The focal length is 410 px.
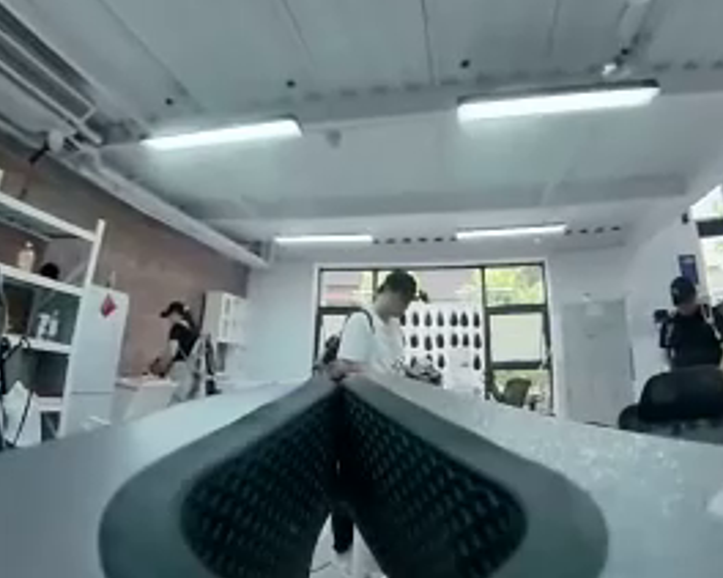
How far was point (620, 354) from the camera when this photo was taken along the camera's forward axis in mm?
5821

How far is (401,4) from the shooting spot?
1851 millimetres

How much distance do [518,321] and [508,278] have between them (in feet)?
2.28

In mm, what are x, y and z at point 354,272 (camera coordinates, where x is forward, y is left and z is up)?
(6828, 111, 259)

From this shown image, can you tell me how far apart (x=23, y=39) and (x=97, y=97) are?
0.84m

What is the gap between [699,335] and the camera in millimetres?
2666

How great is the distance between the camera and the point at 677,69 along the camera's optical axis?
221.8 centimetres

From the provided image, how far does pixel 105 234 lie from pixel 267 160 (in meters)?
1.93

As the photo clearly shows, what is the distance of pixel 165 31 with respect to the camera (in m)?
2.04

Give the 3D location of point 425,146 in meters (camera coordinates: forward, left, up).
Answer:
(3.483, -0.585, 1.241)

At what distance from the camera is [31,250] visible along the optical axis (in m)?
2.47

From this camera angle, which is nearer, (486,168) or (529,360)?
(486,168)

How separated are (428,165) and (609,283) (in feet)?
13.09

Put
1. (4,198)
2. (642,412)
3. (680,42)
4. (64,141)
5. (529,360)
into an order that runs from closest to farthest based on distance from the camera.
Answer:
1. (642,412)
2. (680,42)
3. (4,198)
4. (64,141)
5. (529,360)

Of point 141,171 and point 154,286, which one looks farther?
point 154,286

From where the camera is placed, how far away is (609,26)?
6.197 feet

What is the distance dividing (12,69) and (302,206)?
3.42 m

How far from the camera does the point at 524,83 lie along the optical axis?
247.5 centimetres

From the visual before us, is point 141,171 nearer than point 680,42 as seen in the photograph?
No

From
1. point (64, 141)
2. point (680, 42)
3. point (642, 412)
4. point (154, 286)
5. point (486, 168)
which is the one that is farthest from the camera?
point (154, 286)

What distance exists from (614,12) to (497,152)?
1792mm

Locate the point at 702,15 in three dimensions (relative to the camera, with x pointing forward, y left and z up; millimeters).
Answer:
(1694, -2100, 1463)

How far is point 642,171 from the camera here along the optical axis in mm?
3809
